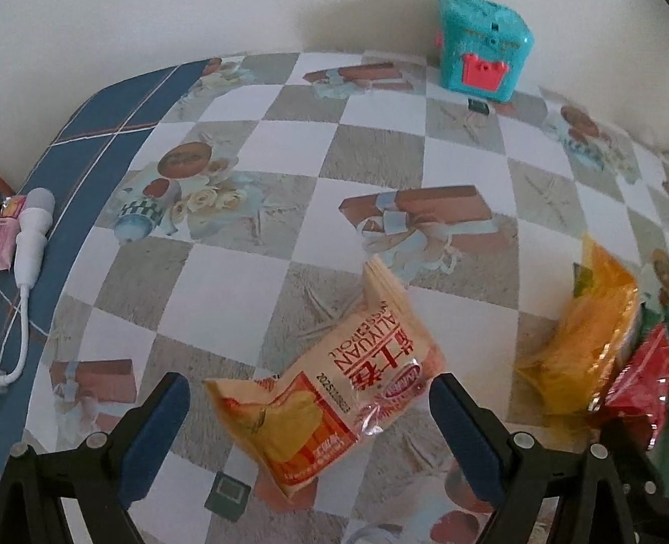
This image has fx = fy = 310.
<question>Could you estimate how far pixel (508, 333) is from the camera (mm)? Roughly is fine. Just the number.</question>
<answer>145</answer>
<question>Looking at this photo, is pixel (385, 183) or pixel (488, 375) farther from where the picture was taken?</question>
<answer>pixel (385, 183)</answer>
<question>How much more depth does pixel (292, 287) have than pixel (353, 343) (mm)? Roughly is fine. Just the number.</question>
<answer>55</answer>
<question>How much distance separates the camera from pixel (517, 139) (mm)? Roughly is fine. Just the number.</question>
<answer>208</answer>
